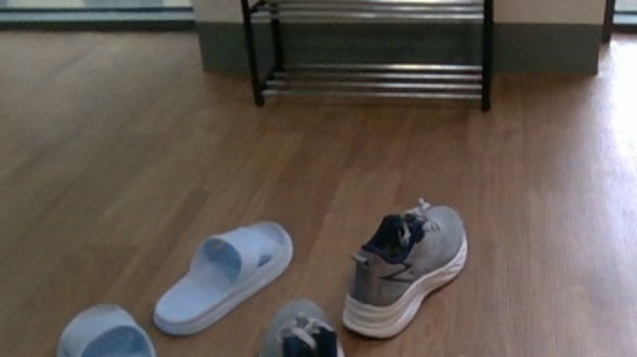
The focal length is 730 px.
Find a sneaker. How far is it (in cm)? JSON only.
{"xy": [418, 248], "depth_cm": 93.5}
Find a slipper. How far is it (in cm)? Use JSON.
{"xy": [236, 263], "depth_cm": 97.8}
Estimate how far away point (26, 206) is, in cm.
119.3
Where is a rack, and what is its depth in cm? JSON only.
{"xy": [276, 11], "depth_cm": 164.4}
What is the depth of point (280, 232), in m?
1.057
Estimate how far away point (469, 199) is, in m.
1.191
